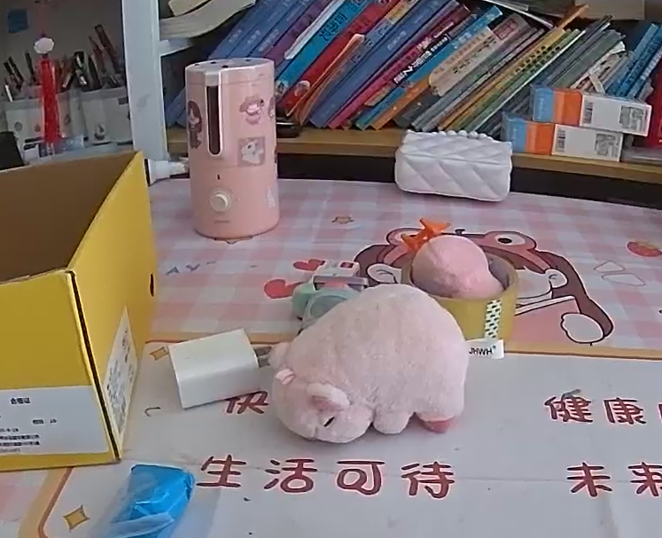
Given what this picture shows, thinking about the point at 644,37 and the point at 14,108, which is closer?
the point at 644,37

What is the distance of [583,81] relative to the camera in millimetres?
770

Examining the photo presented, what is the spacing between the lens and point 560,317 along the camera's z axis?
481 millimetres

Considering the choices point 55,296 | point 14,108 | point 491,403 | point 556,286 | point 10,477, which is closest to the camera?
point 55,296

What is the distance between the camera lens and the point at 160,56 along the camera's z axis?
30.33 inches

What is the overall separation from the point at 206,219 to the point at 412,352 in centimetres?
33.9

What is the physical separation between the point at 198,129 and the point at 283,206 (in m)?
0.147

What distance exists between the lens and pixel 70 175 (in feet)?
1.587

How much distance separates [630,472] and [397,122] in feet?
1.995

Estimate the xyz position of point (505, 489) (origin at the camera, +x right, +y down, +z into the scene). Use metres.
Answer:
(0.089, 0.112, 0.317)

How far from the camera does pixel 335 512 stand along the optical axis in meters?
0.306

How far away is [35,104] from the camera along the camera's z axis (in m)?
0.957

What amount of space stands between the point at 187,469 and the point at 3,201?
0.285 metres

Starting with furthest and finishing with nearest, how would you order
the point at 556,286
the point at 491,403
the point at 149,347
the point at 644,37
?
1. the point at 644,37
2. the point at 556,286
3. the point at 149,347
4. the point at 491,403

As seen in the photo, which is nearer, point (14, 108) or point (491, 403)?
point (491, 403)

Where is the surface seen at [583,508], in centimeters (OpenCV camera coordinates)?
(12.7, 11.9, 30.1)

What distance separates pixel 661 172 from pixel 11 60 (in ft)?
3.192

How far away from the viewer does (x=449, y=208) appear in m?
0.692

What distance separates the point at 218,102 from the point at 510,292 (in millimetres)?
301

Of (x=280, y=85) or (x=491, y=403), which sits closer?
(x=491, y=403)

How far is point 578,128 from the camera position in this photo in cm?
74.5

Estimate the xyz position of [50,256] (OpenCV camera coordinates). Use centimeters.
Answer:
(-22.6, -1.7, 50.3)

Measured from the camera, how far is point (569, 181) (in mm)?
764
